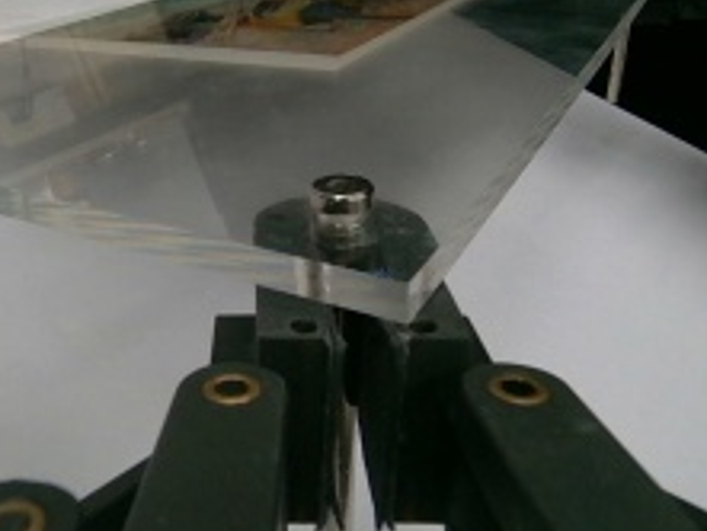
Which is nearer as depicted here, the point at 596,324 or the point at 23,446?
the point at 23,446

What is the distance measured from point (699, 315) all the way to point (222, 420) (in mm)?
241

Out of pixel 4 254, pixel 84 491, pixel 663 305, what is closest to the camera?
pixel 84 491

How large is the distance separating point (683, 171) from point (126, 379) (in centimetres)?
31.5

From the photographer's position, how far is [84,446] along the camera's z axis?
0.472 ft

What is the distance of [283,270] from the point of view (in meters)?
0.085

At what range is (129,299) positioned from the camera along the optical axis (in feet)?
0.590

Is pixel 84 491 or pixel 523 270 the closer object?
pixel 84 491

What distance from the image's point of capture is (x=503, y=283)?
243 millimetres

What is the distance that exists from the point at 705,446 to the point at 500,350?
0.199ft

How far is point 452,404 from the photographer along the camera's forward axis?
0.253 feet

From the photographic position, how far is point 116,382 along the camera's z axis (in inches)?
6.25

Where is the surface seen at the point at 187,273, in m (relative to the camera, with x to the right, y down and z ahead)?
(-0.048, 0.002, 0.195)

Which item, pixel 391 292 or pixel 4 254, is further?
pixel 4 254

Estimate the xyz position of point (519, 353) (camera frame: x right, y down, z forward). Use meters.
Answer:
(0.048, 0.026, 0.215)

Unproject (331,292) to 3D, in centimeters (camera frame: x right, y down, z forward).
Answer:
(-0.3, 0.3, 8.4)

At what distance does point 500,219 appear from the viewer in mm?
276

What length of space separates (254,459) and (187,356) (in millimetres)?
115

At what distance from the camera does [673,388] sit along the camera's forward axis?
0.226m

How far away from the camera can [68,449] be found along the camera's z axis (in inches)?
5.58

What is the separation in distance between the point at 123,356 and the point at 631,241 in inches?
8.41

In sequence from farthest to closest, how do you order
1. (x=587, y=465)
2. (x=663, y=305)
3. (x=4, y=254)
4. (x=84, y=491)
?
(x=663, y=305) > (x=4, y=254) > (x=84, y=491) > (x=587, y=465)
